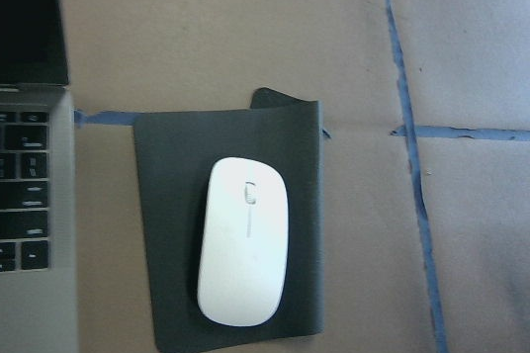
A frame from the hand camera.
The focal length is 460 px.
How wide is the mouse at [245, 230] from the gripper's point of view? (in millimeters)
59mm
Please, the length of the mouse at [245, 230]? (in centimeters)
11.2cm
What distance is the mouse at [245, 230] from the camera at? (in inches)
12.1in
